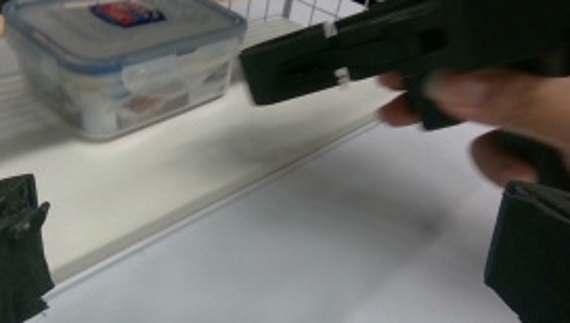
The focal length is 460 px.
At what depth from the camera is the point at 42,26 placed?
22.7 cm

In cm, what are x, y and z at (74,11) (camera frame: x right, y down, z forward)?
(-11.9, -8.5, 24.5)

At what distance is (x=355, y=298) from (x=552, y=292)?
0.450 ft

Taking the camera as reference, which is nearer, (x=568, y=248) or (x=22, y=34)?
(x=568, y=248)

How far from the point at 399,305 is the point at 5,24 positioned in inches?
9.55

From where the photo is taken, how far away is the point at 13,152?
21.7 cm

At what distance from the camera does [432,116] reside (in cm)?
20.4

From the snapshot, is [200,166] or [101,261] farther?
[200,166]

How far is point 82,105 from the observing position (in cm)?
22.2

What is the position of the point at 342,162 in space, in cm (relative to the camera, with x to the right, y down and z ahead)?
(3.5, 0.1, 30.0)

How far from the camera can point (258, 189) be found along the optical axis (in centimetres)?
26.0

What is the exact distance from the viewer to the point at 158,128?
262mm

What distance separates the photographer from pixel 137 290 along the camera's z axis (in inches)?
7.37

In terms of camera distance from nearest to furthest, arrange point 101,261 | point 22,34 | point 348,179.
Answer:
point 101,261, point 22,34, point 348,179

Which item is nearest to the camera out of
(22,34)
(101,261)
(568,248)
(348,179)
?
(568,248)

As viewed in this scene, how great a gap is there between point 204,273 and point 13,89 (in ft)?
0.564

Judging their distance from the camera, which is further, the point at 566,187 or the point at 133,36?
the point at 133,36

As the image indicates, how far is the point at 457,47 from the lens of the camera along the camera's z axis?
163 mm

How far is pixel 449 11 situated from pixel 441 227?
0.144 m

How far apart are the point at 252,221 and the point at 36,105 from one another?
0.145 meters

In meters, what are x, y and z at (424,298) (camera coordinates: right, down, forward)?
(0.065, 0.065, 0.223)

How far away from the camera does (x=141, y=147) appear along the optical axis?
0.802ft

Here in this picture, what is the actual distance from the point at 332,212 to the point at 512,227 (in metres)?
0.169
